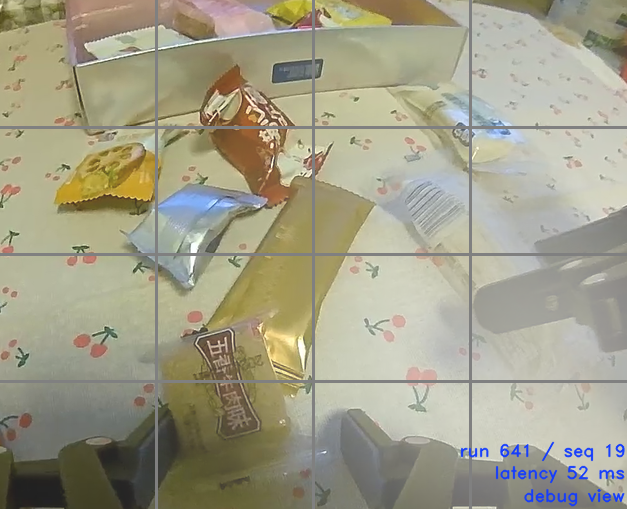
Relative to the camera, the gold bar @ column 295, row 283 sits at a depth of 19 cm.
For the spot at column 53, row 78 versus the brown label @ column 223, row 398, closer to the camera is the brown label @ column 223, row 398.
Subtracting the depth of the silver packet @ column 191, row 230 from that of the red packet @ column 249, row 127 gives 4 cm.
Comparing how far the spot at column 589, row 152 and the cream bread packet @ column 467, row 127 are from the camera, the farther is the spot at column 589, row 152.
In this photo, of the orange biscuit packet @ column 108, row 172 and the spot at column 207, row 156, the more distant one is the spot at column 207, row 156.
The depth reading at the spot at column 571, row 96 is 38 cm.
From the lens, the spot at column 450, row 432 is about 17 cm away.
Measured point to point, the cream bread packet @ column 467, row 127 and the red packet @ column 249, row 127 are 12 cm apart.
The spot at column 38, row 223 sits 21 cm from the camera.
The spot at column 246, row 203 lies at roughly 21 cm from the camera.
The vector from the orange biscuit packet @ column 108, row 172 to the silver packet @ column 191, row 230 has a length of 6 cm.
